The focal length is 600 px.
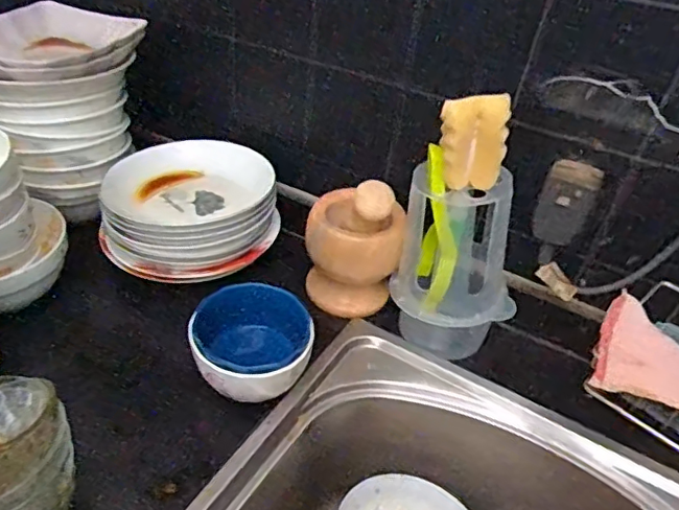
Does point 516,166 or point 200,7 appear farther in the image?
point 200,7

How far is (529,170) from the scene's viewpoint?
1.939 feet

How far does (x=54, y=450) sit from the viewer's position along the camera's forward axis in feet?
1.225

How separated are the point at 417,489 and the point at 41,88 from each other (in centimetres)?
58.1

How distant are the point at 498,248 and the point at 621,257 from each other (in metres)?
0.113

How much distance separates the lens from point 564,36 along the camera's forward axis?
1.757 feet

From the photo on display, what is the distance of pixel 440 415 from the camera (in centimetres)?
61.6

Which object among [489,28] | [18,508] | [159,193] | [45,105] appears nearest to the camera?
[18,508]

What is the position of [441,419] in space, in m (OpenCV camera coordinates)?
(0.101, 0.167, 0.616)

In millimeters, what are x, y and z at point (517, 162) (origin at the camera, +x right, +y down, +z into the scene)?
(164, -86, 595)

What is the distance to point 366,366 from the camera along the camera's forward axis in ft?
2.041

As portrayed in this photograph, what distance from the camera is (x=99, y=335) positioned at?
1.997ft

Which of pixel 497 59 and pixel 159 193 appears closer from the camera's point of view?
pixel 497 59

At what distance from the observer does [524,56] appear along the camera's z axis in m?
0.562

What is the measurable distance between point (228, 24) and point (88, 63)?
0.536ft

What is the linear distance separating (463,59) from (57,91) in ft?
1.393

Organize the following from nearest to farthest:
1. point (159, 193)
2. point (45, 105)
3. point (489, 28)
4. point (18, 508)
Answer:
point (18, 508) → point (489, 28) → point (45, 105) → point (159, 193)

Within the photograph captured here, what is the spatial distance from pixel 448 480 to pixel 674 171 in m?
0.355

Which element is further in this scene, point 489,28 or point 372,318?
point 372,318

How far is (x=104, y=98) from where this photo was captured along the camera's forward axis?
0.684m

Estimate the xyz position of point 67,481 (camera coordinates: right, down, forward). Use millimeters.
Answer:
(-192, 160, 397)

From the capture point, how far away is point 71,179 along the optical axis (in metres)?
0.681

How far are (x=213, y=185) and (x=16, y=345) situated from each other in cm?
29.7
